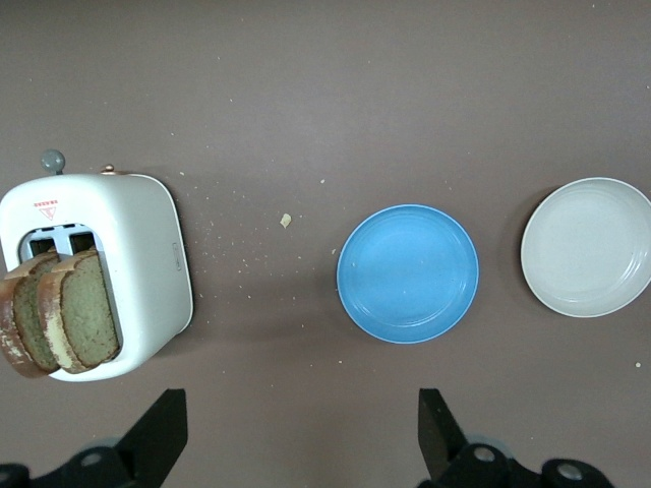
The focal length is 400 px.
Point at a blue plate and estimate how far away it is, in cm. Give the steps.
Position in the image: (408, 269)
Opposite edges: (337, 273), (478, 273)
Apparent span = 478 - 337 = 141 px
Real span ≈ 19.8 cm
Depth = focal length × real span / apparent span = 400 × 19.8 / 141 = 56.2 cm
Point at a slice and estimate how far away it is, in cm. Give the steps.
Position in the image: (77, 322)
Opposite edges: (63, 262), (89, 370)
Apparent span = √((89 - 63)² + (370 - 262)²) = 111 px
Real span ≈ 10.5 cm
Depth = focal length × real span / apparent span = 400 × 10.5 / 111 = 37.8 cm
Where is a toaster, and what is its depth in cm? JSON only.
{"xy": [118, 212], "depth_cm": 40.6}
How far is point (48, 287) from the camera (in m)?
0.343
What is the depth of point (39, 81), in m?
0.528
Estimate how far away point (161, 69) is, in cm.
52.7
